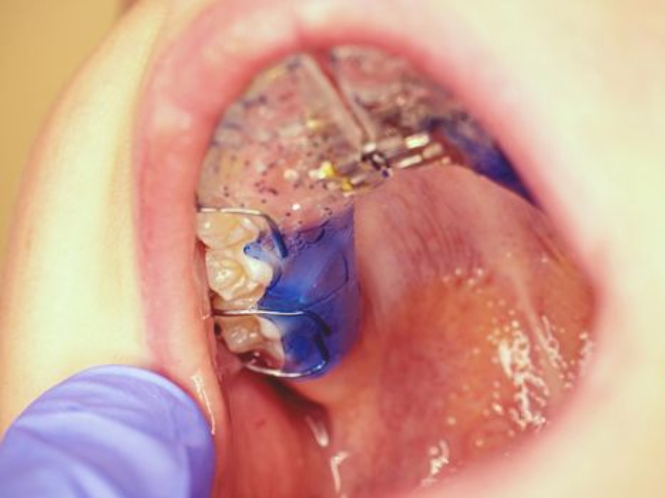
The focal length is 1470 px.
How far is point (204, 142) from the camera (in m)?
0.17
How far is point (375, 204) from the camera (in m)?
0.22
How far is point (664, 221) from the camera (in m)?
0.15
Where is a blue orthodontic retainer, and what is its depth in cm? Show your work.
Pixel: (312, 293)
Edges: (311, 376), (312, 226)
Span in the image = √((312 − 311)² + (376 − 226)²) = 150 px
True span ≈ 2.1 cm
Distance = focal length × true span ÷ span in the image = 1470 × 2.1 ÷ 150 = 20.6 cm
